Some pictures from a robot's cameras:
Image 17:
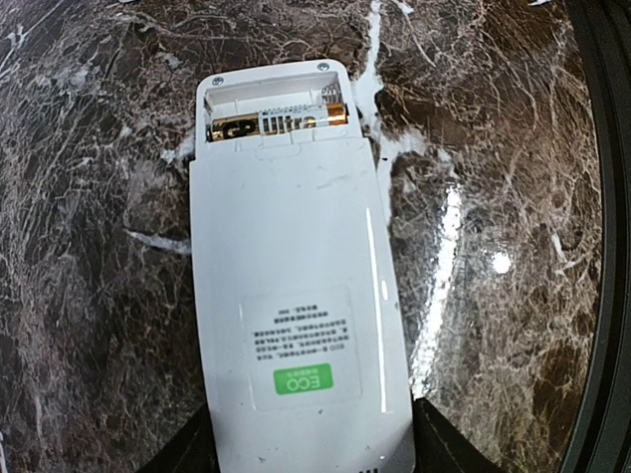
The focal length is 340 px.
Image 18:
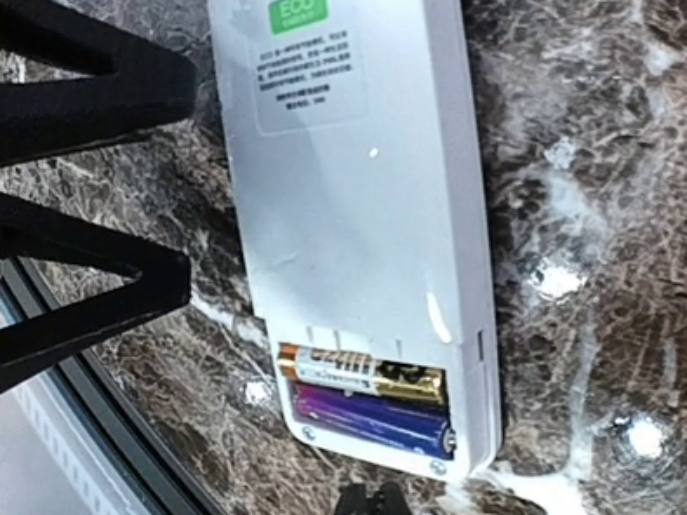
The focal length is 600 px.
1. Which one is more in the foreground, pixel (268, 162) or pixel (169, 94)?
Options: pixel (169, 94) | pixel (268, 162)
pixel (169, 94)
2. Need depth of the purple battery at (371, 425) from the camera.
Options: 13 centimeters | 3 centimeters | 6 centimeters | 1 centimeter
13 centimeters
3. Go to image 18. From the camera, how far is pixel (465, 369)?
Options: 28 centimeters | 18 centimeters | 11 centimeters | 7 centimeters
11 centimeters
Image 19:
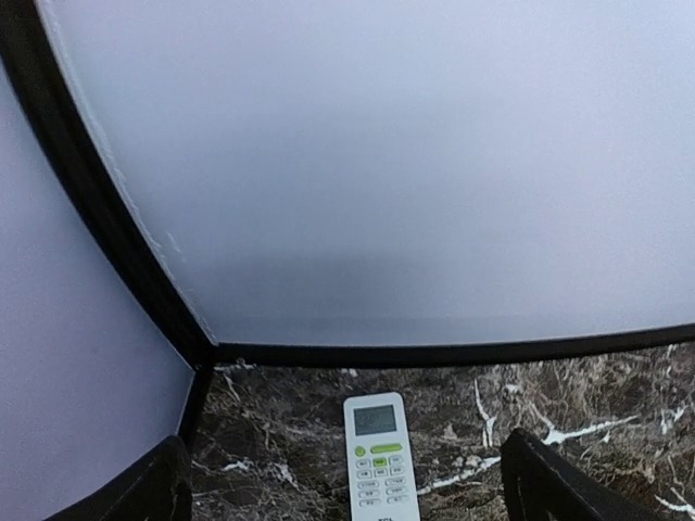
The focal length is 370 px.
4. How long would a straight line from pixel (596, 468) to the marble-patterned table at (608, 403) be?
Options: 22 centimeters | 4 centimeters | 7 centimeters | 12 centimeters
7 centimeters
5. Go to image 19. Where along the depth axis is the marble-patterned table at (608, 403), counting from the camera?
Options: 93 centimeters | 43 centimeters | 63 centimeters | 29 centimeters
29 centimeters
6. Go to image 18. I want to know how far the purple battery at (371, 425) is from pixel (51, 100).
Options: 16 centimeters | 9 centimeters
9 centimeters
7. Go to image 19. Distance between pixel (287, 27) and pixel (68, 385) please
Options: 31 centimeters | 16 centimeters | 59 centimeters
31 centimeters
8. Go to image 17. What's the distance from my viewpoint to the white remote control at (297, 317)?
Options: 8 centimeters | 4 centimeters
8 centimeters
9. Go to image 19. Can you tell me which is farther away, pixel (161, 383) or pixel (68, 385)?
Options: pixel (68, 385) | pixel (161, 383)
pixel (161, 383)
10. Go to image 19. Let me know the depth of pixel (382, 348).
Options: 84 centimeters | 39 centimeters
39 centimeters
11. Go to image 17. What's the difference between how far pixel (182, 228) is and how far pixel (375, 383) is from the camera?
3 centimeters
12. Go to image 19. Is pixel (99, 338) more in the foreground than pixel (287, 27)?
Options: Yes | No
No
